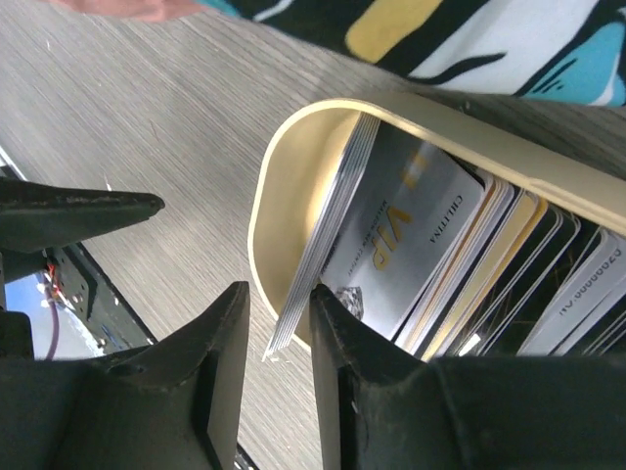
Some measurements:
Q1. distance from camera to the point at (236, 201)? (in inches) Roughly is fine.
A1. Roughly 9 inches

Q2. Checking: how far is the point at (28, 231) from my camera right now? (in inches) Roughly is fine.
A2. Roughly 7 inches

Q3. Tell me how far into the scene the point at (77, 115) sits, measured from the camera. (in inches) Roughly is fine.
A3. Roughly 13 inches

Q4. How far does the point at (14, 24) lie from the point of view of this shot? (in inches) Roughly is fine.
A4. Roughly 14 inches

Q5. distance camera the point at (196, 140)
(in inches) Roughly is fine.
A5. Roughly 10 inches

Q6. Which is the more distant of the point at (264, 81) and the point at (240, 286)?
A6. The point at (264, 81)

